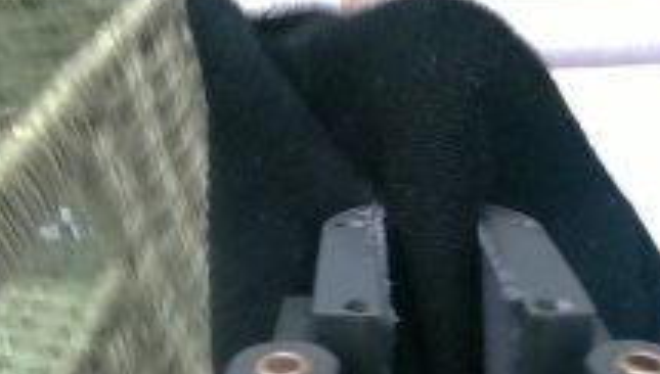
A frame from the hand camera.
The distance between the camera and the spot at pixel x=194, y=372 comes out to 210 millimetres.
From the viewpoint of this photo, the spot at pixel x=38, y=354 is 248 millimetres away.
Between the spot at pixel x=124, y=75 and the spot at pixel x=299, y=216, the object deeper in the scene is the spot at pixel x=124, y=75.
